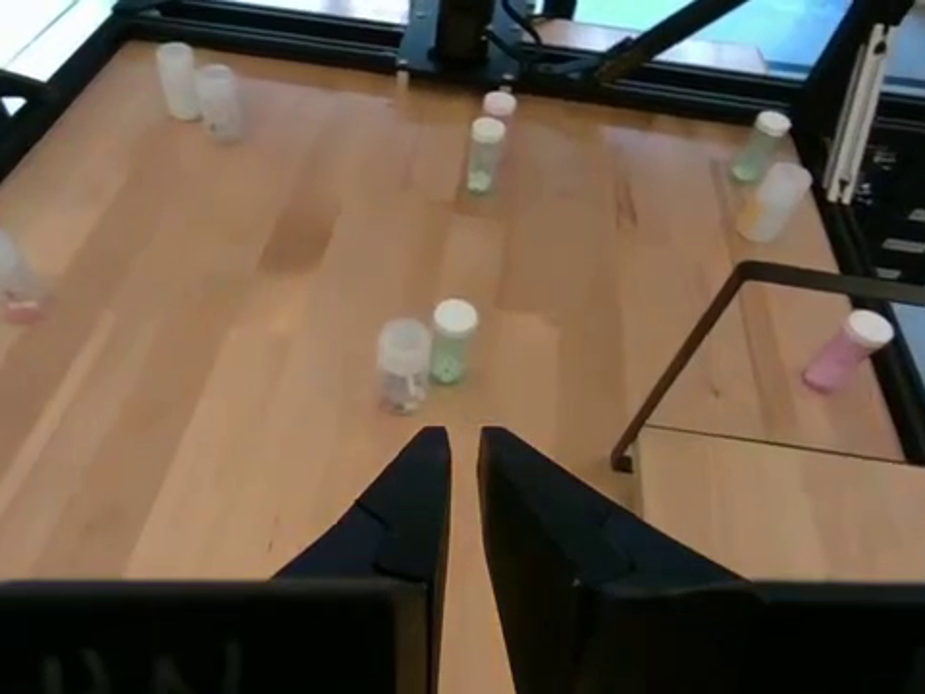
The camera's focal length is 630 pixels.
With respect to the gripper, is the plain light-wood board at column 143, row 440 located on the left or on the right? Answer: The plain light-wood board at column 143, row 440? left.
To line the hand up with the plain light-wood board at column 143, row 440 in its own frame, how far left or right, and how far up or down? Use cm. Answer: Go 17.7 cm left and 13.2 cm down.
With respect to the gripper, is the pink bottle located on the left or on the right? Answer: The pink bottle? right.
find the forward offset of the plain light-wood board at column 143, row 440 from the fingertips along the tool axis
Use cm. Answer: About 25.6 cm, forward only.
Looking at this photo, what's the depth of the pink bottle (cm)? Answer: It's 40.2 cm away.
